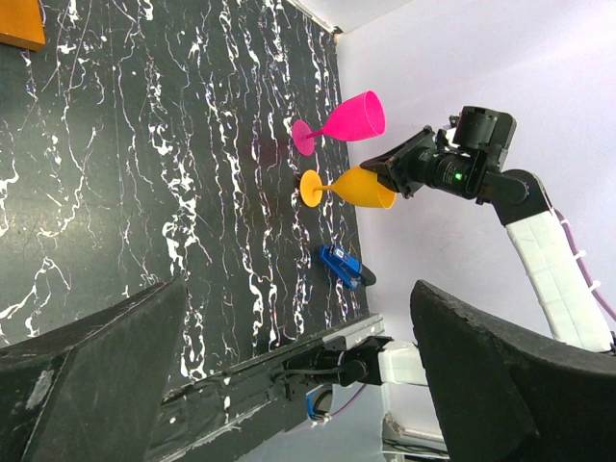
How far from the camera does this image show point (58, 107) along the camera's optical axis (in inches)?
15.99

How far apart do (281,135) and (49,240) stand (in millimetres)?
450

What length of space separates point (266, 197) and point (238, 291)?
0.579 ft

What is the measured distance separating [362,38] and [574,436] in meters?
1.07

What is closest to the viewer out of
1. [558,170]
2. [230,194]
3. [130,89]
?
[130,89]

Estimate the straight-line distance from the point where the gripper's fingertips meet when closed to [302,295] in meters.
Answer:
0.57

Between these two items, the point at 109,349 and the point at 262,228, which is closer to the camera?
the point at 109,349

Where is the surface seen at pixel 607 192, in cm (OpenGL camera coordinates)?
(54.5, 7.4, -66.1)

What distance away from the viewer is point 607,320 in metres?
0.67

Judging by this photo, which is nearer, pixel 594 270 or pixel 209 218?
pixel 209 218

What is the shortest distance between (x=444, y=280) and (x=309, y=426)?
0.43 meters

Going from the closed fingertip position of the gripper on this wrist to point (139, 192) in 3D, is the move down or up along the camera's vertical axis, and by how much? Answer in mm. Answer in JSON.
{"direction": "up", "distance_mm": 70}

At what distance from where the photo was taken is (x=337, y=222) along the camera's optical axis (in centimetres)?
84.8

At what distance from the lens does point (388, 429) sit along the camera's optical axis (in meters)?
0.90

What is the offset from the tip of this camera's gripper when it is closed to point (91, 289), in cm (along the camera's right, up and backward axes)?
(-22.8, -4.2, -26.1)

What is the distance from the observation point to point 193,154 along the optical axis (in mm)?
548

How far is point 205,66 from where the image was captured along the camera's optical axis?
1.933 ft

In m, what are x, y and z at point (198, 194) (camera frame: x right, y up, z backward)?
(-0.148, 0.056, -0.545)

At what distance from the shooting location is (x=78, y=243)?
40.6 cm

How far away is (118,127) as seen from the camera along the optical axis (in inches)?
18.11

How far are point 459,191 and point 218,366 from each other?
16.43 inches

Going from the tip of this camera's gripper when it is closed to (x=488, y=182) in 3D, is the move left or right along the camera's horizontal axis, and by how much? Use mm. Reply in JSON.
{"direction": "right", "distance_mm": 243}

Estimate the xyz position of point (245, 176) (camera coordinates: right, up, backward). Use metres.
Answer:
(-0.092, 0.095, -0.630)

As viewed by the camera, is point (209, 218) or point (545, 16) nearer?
point (209, 218)

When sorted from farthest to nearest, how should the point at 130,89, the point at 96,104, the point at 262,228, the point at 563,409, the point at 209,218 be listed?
the point at 262,228, the point at 209,218, the point at 130,89, the point at 96,104, the point at 563,409

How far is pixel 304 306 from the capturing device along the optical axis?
712mm

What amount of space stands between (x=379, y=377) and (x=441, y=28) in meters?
0.77
